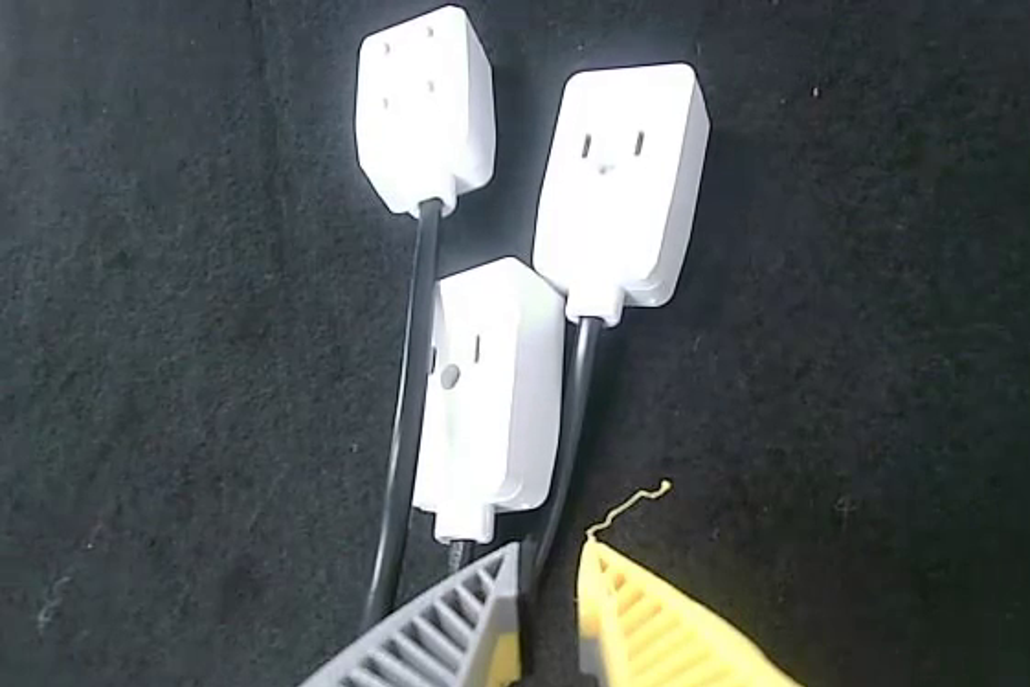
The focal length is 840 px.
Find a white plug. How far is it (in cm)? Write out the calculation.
Pixel: (426, 87)
Edges: (354, 116), (493, 107)
Apparent span = √((493 − 354)² + (116 − 107)²) = 139 px
Physical span ≈ 3.2 cm
Depth = focal length × physical span / apparent span = 840 × 3.2 / 139 = 19.3 cm
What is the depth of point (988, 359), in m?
0.15
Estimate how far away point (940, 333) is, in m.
0.16
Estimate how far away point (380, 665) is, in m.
0.10
